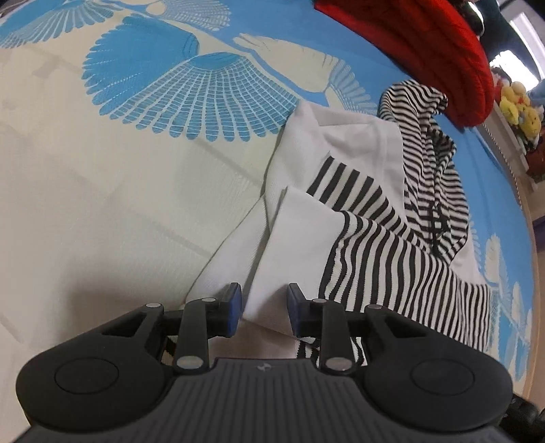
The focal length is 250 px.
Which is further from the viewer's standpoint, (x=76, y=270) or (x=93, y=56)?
(x=93, y=56)

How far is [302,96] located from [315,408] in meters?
0.301

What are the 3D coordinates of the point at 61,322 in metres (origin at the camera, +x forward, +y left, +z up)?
(0.119, 0.138, -0.064)

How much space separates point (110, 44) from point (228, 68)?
147 millimetres

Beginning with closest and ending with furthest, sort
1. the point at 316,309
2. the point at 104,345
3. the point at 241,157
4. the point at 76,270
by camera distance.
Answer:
the point at 104,345 → the point at 316,309 → the point at 76,270 → the point at 241,157

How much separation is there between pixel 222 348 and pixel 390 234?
193mm

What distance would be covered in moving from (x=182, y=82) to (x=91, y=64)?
0.110 metres

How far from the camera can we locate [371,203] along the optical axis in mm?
242

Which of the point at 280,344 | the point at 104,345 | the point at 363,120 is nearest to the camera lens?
the point at 104,345

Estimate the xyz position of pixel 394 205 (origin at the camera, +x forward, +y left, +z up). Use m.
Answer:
(0.278, -0.152, 0.027)

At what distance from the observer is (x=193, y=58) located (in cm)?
22.5

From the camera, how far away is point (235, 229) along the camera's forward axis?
0.621ft

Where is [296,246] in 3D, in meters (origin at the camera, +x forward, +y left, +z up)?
(0.200, -0.023, -0.015)

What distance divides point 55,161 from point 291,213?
7.91 inches

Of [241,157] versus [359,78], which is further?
[359,78]

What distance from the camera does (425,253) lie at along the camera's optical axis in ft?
0.830

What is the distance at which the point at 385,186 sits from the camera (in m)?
0.275

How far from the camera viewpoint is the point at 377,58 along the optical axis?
44.0cm

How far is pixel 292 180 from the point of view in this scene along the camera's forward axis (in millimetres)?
221

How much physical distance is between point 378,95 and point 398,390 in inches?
17.61

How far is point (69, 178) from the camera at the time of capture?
0.146m

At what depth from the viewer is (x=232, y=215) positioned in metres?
0.192

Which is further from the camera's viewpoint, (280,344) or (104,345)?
(280,344)
